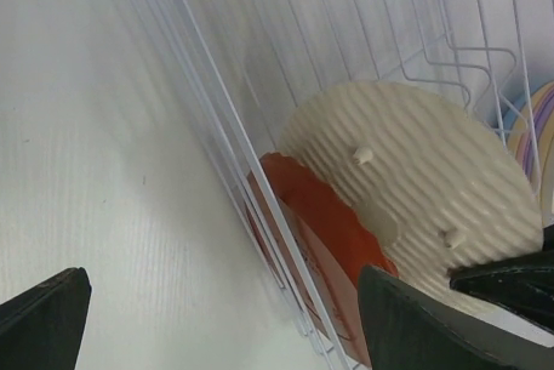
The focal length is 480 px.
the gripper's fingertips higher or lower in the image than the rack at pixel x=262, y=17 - lower
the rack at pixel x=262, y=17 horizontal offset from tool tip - 3.1 centimeters to the right
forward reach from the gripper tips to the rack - 28.0 centimeters
